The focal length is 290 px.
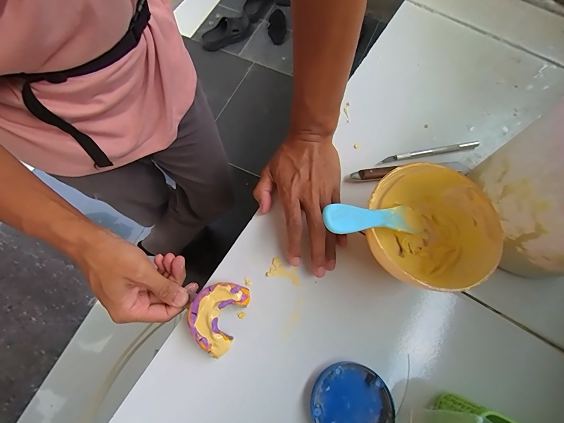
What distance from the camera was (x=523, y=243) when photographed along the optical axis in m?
0.274

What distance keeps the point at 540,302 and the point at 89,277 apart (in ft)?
1.557

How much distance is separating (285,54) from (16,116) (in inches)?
55.44

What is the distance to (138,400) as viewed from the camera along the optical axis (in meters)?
0.285

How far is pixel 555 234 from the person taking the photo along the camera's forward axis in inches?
9.52

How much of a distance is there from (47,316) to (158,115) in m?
1.034

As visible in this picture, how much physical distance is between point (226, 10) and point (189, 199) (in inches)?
55.14

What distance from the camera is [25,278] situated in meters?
1.103

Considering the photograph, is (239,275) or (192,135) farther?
(192,135)

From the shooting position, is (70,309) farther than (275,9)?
No

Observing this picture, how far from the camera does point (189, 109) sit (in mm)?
537

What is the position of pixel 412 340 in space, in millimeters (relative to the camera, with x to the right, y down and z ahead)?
(140, 138, 307)

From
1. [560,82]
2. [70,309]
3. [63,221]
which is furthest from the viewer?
[70,309]

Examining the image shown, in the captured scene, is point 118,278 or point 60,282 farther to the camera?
point 60,282

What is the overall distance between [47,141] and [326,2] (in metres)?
0.414

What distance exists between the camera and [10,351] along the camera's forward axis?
3.324ft

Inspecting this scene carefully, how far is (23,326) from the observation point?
1.046m

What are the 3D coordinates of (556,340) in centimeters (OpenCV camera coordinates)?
(29.4, 13.8, 30.7)

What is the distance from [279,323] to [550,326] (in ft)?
0.965

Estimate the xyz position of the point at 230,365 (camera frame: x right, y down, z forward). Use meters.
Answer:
(-0.053, 0.158, 0.295)

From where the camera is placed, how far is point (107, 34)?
31.5 cm

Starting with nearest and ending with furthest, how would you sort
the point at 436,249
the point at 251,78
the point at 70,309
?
the point at 436,249
the point at 70,309
the point at 251,78

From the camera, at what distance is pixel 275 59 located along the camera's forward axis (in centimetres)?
154.2
